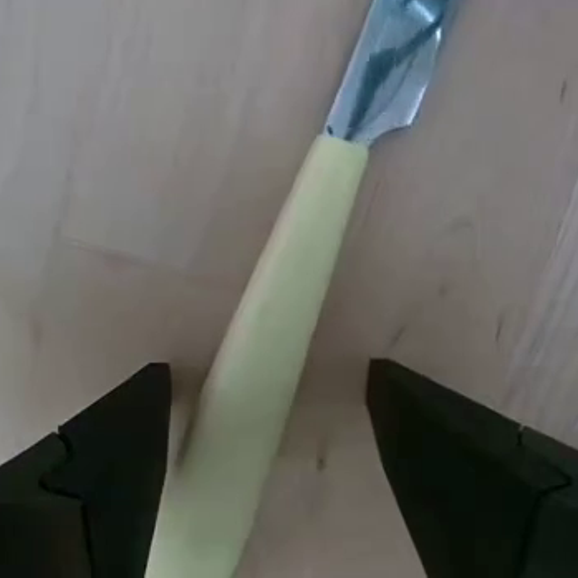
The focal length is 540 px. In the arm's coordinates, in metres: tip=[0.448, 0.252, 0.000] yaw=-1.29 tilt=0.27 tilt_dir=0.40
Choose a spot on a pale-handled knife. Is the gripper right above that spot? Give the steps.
Pale-handled knife: at (264, 328)
Going straight down, the gripper lands at: (264, 379)
Gap right in the image ≈ -0.001 m
Gap up in the image ≈ 0.012 m
Image right, in the arm's axes = (cos(yaw), sin(yaw)) = (cos(-1.29), sin(-1.29)) = (0.277, -0.961)
Image up, in the arm's axes = (-sin(yaw), cos(yaw)) = (0.961, 0.277)
Move = gap right × image right + gap up × image up = -0.001 × (0.277, -0.961) + 0.012 × (0.961, 0.277) = (0.011, 0.004) m
Goal = tip + move = (0.448, 0.252) + (0.011, 0.004) = (0.459, 0.256) m
Length of the move = √(0.011² + 0.004²) = 0.012 m
Lined up (within 0.02 m)? 0.012 < 0.02, so yes
